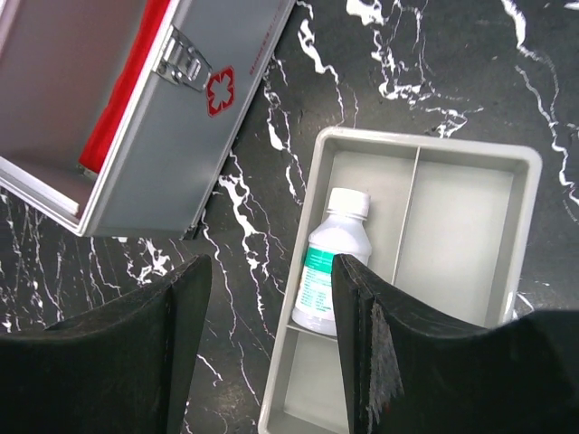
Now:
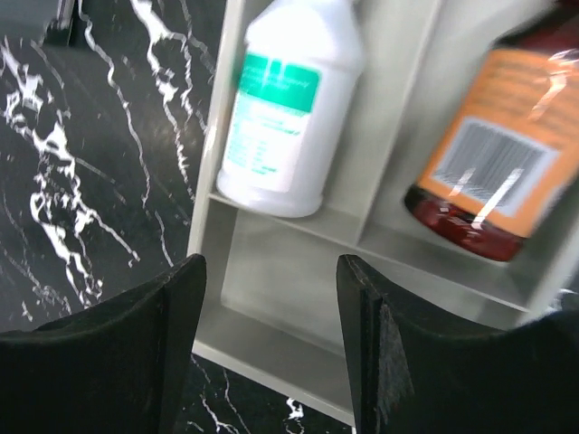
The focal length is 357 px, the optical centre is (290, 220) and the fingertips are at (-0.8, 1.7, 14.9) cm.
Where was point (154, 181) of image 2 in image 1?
[239, 319]
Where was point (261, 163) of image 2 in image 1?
[322, 304]
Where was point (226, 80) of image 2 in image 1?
[299, 261]
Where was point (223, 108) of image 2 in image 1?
[296, 275]
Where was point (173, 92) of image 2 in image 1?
[256, 264]
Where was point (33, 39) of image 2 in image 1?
[171, 237]
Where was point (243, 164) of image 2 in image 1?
[310, 305]
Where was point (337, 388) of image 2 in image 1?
out of view
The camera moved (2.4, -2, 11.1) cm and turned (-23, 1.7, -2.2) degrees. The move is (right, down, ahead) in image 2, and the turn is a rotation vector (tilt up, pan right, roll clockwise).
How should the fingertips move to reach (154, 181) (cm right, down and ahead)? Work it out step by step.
Same point in image 1: (239, 319)
Lens distortion: small
With the camera's turn undone = (239, 319) rotated by (23, -1.7, 2.2) degrees = (229, 171)
Shift in x = 229 - 154 = 75 px
Pixels from centre = 229 - 290 = -61 px
Depth = (focal length * move right - pixels from centre * move ahead) / shift = (357 * 2.4 - (-61) * 11.1) / 75 = (856.8 - (-677.1)) / 75 = 1533.9 / 75 = 20.5 cm
Right of the camera = (x - centre x) * depth / focal length = (154 - 290) * 20.5 / 357 = -7.8 cm
Down from the camera = (y - centre y) * depth / focal length = (181 - 220) * 20.5 / 357 = -2.2 cm
From the fingertips = (right, down, depth) - fingertips = (-7.8, -2.2, 20.5) - (-0.8, 1.7, 14.9) = (-7.0, -3.9, 5.6) cm
Between the fingers? no
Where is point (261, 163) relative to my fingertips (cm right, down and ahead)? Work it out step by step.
Same point in image 1: (322, 304)
Lens distortion: small
With the camera's turn undone = (322, 304) rotated by (23, -1.7, 2.2) degrees = (310, 160)
Shift in x = 310 - 261 = 49 px
Pixels from centre = 310 - 290 = 20 px
Depth = (focal length * move right - pixels from centre * move ahead) / shift = (357 * 2.4 - 20 * 11.1) / 49 = (856.8 - 222) / 49 = 634.8 / 49 = 13.0 cm
Right of the camera = (x - centre x) * depth / focal length = (261 - 290) * 13.0 / 357 = -1.1 cm
Down from the camera = (y - centre y) * depth / focal length = (163 - 220) * 13.0 / 357 = -2.1 cm
From the fingertips = (right, down, depth) - fingertips = (-1.1, -2.1, 13.0) - (-0.8, 1.7, 14.9) = (-0.3, -3.8, -1.9) cm
Between the fingers? no
